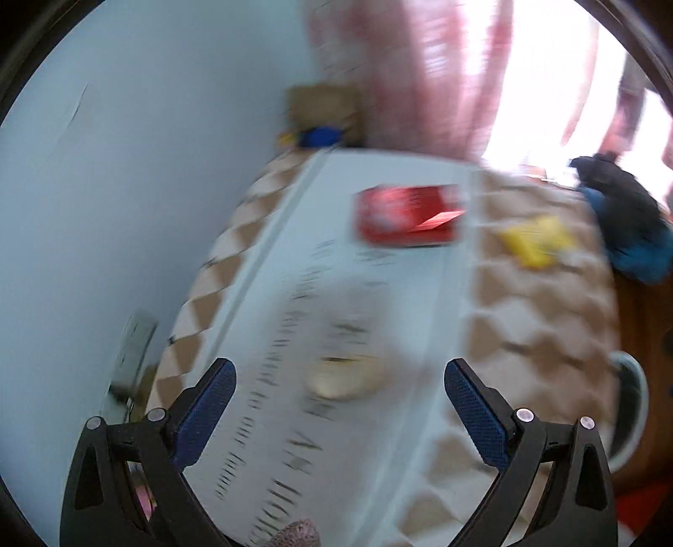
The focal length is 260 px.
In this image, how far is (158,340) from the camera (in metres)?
0.566

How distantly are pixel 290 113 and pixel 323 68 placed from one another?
9.42 inches

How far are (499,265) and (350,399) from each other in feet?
0.663

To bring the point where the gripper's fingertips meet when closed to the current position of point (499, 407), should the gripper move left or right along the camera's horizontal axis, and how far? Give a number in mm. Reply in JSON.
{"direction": "right", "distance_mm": 54}

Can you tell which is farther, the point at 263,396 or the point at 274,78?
the point at 274,78

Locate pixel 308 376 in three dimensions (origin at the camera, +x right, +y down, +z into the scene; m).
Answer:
(-0.027, 0.081, 0.220)

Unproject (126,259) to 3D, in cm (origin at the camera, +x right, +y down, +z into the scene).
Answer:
(-48.5, -6.0, 44.2)

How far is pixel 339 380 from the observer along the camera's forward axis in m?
0.214

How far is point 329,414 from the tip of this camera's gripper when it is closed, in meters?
0.103

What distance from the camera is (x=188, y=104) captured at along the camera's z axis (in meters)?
0.460

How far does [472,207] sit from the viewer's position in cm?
27.6

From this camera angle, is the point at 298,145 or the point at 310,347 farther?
the point at 298,145

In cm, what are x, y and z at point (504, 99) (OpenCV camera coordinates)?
(52.2, -58.2, 52.1)

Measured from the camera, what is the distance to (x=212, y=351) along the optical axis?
0.246 meters

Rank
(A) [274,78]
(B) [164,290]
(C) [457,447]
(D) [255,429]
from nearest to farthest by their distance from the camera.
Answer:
(C) [457,447] < (D) [255,429] < (B) [164,290] < (A) [274,78]

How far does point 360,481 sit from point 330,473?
1.04 inches

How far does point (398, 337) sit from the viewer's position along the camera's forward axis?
224 mm

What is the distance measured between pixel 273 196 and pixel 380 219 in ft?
0.604

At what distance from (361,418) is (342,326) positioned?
8.6 centimetres

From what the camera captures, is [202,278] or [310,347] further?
[202,278]

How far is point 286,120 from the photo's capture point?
86.3 centimetres

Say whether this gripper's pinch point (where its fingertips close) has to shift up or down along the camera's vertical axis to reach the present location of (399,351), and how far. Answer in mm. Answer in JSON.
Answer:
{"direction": "down", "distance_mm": 23}

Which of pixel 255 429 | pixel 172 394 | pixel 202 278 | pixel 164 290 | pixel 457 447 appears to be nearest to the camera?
pixel 457 447

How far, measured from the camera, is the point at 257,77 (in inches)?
24.97

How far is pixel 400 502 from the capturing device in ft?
0.499

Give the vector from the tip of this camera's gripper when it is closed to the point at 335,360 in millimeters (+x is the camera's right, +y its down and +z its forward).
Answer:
(-3, 32, 93)

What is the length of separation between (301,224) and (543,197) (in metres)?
0.344
